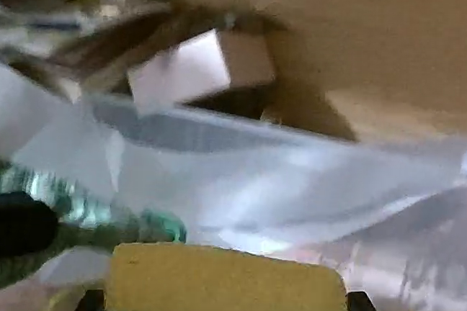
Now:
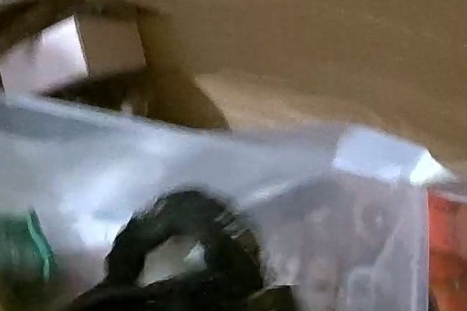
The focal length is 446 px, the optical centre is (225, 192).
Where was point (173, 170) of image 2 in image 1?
[317, 181]
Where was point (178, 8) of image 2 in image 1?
[306, 23]
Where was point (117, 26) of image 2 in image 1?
[248, 40]
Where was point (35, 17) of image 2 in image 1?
[169, 29]
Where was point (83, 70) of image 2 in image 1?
[224, 83]
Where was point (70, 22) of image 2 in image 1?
[210, 35]
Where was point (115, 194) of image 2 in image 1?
[259, 205]
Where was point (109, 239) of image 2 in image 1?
[251, 249]
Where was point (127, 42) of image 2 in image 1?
[258, 55]
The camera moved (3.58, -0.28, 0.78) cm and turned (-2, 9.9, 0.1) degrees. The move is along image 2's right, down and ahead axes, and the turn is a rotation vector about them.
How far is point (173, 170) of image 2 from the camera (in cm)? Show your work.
In image 1: (317, 181)
Lens distortion: small
Without the rotation = (317, 181) rotated by (2, -9.9, -0.1) degrees = (239, 166)
Disparity in x = 239 - 173 = 66 px
Pixels from centre = 239 - 225 = 14 px
Depth = (focal length * move right - pixels from centre * move ahead) / disparity = (446 * 3.58 - 14 * 0.78) / 66 = (1596.68 - 10.92) / 66 = 1585.76 / 66 = 24.0 cm
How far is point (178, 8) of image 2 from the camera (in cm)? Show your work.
In image 1: (306, 23)
Lens distortion: too large to triangulate
Estimated depth ≈ 26.8 cm
